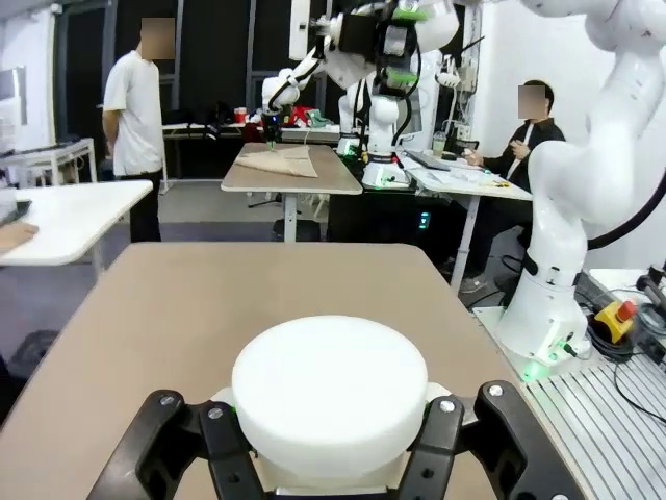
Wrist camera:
[request] What's the distance from my viewpoint to pixel x=61, y=173 in inches? Format: JSON
[reply] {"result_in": 115.7}
[request] Pixel x=61, y=173 from the stopper at x=329, y=390, distance in inches? Format: JSON
[reply] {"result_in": 156.0}
[request] How far away does the stopper at x=329, y=390 sit from the point where this was shot in inches? Format: JSON
[reply] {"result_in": 3.6}
[request] What is the depth value of pixel x=244, y=285 in inches? Format: JSON
[reply] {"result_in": 22.8}
[request] depth of pixel x=369, y=444
In inches, please. Format: JSON
[reply] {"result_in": 3.1}
[request] Compare pixel x=246, y=15 with pixel x=568, y=361: which one is closer to the camera? Format: JSON
[reply] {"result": "pixel x=568, y=361"}
[request] Camera distance of pixel x=333, y=151 in inches? Format: JSON
[reply] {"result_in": 88.7}
[request] How far away from the viewer does pixel x=88, y=433 sit in inches? Format: JSON
[reply] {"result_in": 11.5}
